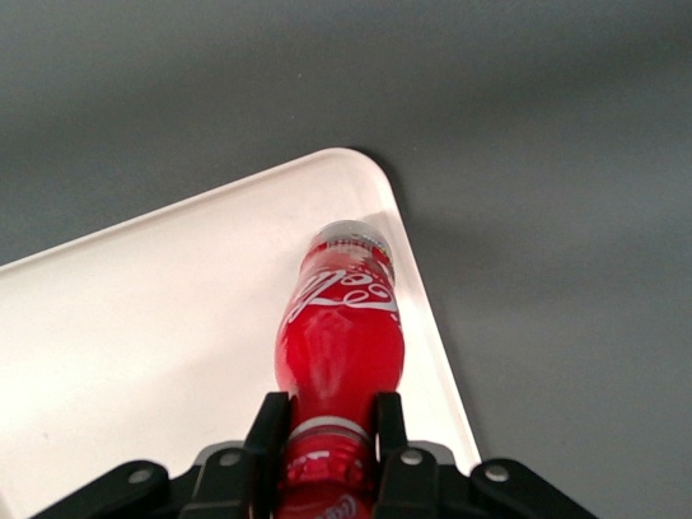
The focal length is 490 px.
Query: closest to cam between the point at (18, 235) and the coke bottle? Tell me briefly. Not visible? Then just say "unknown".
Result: Pretty sure it's the coke bottle.
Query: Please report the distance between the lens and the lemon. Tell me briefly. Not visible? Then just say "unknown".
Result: unknown
